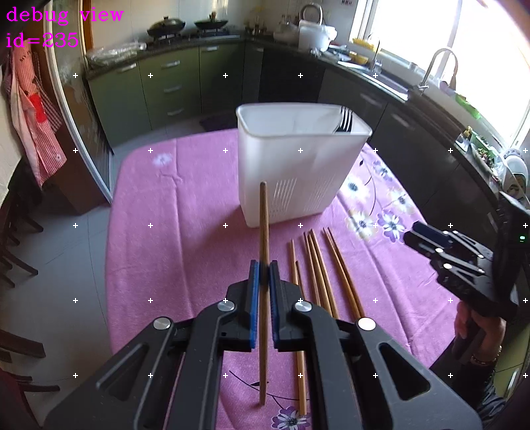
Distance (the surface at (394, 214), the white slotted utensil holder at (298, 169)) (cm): 26.2
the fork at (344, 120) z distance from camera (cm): 22.0
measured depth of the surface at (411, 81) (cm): 83.1
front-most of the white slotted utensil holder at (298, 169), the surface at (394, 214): white slotted utensil holder at (298, 169)
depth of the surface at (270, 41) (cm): 107.6
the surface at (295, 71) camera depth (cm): 101.8
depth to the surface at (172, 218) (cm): 28.7
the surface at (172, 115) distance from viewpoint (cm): 146.9
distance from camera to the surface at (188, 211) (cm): 29.7
